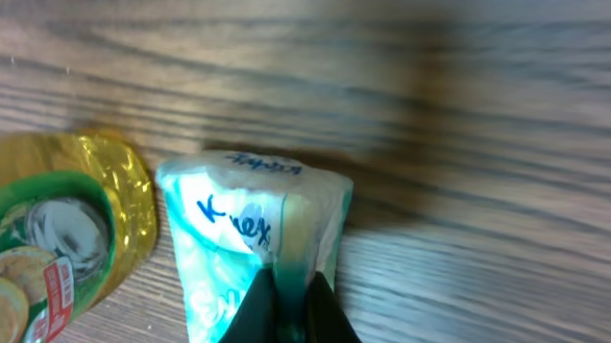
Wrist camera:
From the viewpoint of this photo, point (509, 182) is 91 millimetres away.
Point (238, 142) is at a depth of 108 millimetres.
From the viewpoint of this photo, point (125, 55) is 107 millimetres away.
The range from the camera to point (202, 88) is 104 millimetres.
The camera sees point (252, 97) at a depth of 101 millimetres.
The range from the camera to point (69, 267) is 93 millimetres.
